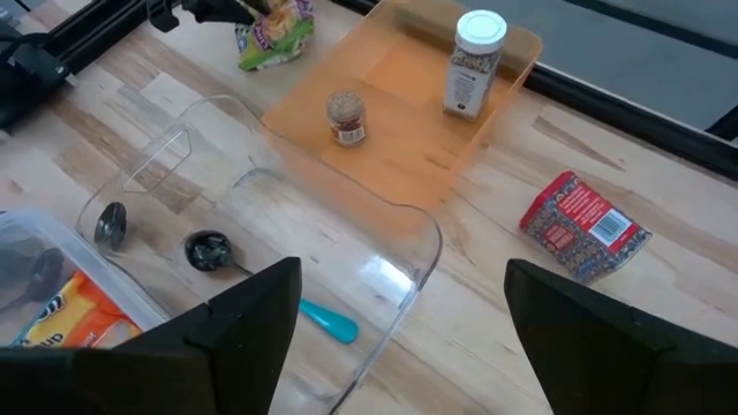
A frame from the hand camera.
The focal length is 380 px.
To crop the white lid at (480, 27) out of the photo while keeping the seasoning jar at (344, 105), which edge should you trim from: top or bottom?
top
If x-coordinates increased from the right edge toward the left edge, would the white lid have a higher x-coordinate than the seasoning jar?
no
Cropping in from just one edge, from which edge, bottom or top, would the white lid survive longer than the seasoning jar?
bottom
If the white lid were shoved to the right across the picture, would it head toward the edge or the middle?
the edge
